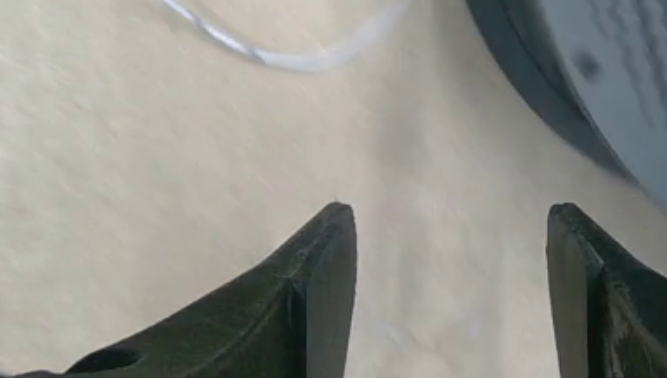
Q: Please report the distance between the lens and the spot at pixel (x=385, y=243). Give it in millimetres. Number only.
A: 203
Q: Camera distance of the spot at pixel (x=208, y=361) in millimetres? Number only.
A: 77
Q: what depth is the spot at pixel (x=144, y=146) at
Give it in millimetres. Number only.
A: 193
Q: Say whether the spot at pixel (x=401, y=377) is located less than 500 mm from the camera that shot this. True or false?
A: True.
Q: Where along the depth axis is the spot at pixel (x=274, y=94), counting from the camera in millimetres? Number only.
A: 190
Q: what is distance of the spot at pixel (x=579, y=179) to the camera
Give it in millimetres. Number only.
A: 201
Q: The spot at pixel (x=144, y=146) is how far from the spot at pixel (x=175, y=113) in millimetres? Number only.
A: 11
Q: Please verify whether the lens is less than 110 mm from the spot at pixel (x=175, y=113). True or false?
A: False.
